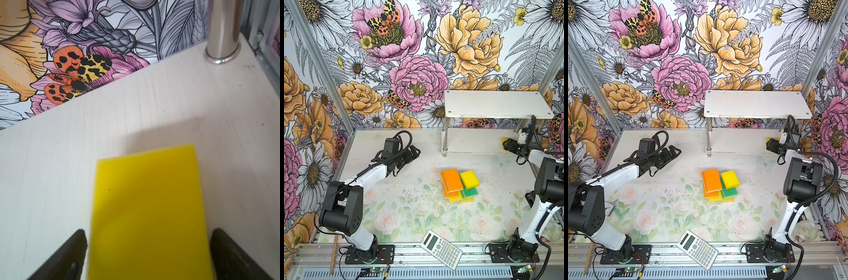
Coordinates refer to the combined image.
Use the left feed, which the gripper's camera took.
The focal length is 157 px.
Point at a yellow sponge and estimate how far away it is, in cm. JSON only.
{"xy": [147, 199], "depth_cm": 9.4}
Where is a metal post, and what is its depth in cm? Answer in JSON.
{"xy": [222, 31], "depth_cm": 13.0}
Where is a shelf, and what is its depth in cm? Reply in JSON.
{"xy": [37, 189], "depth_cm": 17.8}
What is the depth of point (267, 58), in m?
0.25
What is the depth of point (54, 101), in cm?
33.4
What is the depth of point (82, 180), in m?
0.16
